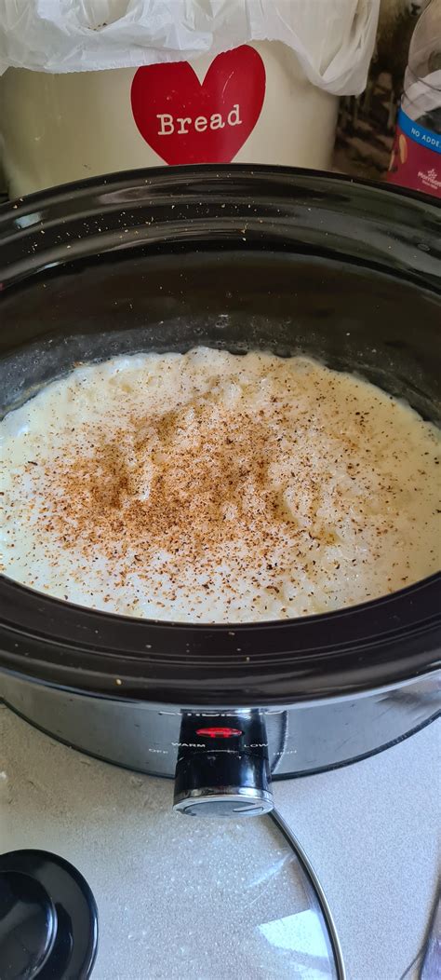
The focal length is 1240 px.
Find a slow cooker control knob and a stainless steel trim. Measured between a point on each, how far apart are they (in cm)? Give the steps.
Slow cooker control knob: pixel (223, 767), depth ≈ 58.0 cm
Stainless steel trim: pixel (228, 796), depth ≈ 57.5 cm
Offset in the image plane ≈ 1.3 cm
Depth offset = 58.0 − 57.5 = 0.5 cm
Straight-line distance = √(offset in the image plane² + depth offset²) = √(1.3² + 0.5²) = 1.4 cm
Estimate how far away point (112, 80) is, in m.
0.83
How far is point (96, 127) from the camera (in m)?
0.87
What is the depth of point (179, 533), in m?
0.76
